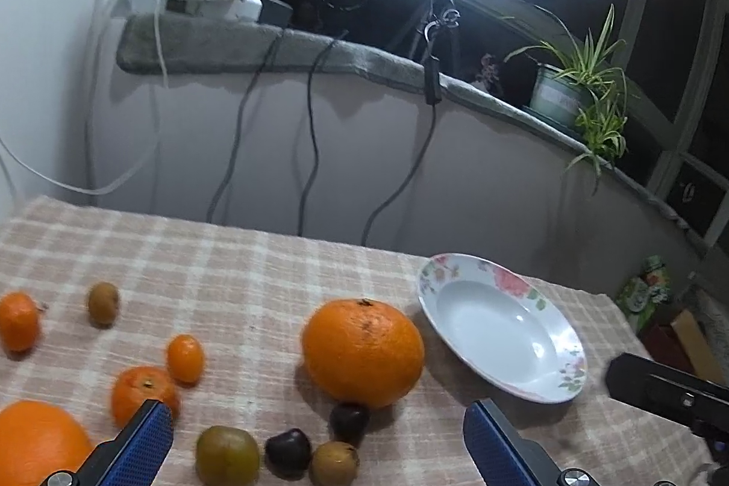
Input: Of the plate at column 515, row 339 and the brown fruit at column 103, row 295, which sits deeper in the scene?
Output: It's the plate.
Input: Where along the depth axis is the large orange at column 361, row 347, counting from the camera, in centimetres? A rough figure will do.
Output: That's 19 cm.
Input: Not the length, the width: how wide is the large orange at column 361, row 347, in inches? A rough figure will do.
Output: roughly 3 in
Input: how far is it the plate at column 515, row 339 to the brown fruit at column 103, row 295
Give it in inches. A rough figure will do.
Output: The distance is about 13 in.
